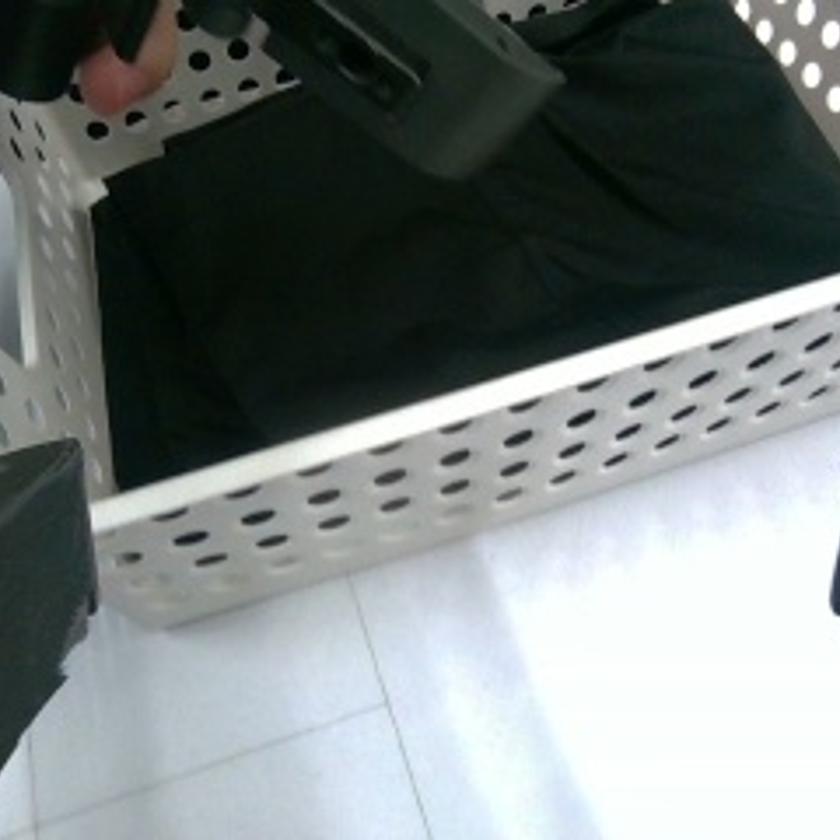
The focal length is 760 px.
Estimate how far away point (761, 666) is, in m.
0.191
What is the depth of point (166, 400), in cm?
23.7
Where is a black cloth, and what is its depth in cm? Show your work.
Location: (327, 285)
Endpoints: (105, 321), (802, 111)
Size in the image = sqrt((802 - 105)**2 + (321 - 111)**2) = 728 px
Physical size ~ 24.8 cm
Distance from the camera = focal length * physical size / size in the image = 760 * 24.8 / 728 = 25.9 cm
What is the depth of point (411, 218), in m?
0.261
